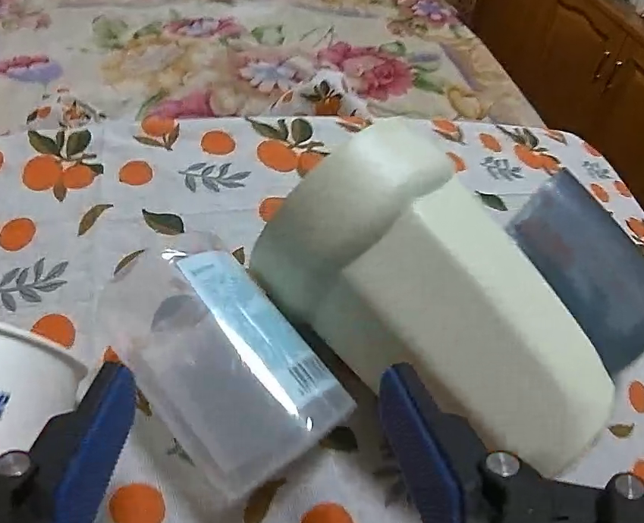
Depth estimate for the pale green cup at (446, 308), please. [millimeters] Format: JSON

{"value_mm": 140}

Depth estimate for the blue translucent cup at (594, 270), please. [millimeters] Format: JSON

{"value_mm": 200}

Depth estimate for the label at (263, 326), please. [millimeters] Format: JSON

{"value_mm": 142}

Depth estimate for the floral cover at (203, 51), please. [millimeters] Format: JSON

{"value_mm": 798}

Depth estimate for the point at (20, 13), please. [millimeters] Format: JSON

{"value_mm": 764}

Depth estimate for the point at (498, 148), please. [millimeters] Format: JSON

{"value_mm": 332}

